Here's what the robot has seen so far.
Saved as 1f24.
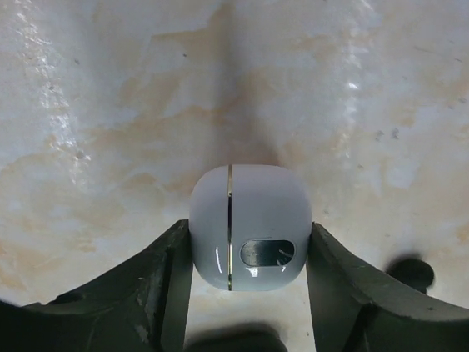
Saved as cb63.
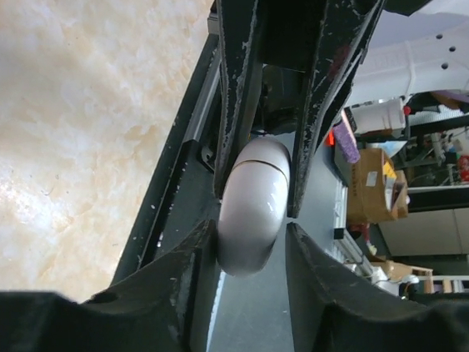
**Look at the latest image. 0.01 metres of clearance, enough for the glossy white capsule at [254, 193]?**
No.

